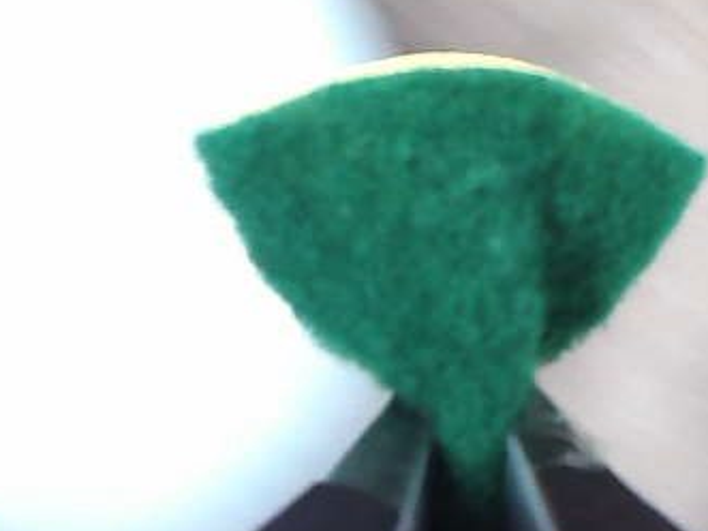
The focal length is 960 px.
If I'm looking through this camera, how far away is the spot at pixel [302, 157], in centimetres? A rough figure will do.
Roughly 12 centimetres
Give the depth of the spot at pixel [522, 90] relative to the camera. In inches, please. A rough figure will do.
Roughly 5 inches
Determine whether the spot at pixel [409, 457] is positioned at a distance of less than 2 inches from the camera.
No
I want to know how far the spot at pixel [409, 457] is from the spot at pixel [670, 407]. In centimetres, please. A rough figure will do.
Roughly 23 centimetres
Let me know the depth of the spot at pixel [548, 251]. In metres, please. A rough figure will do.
Roughly 0.12 metres
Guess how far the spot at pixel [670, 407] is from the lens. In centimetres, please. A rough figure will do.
Roughly 31 centimetres
